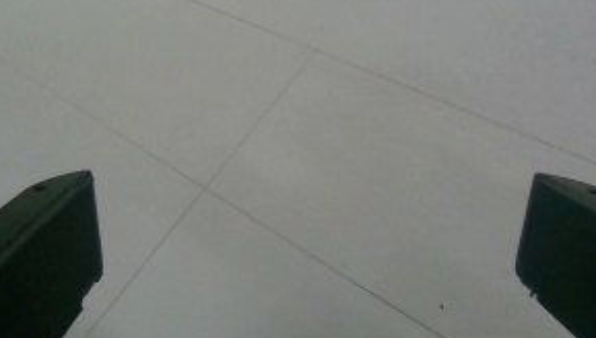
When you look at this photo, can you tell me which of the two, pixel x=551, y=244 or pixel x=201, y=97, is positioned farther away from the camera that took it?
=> pixel x=201, y=97
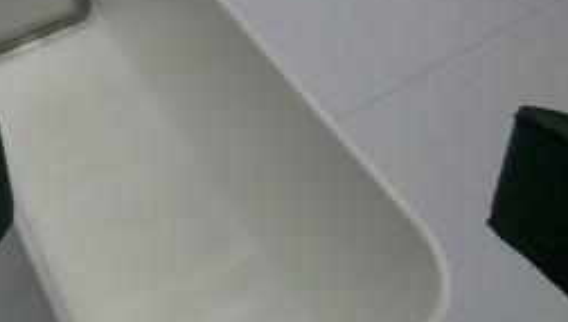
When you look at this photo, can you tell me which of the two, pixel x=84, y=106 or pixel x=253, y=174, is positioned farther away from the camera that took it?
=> pixel x=84, y=106
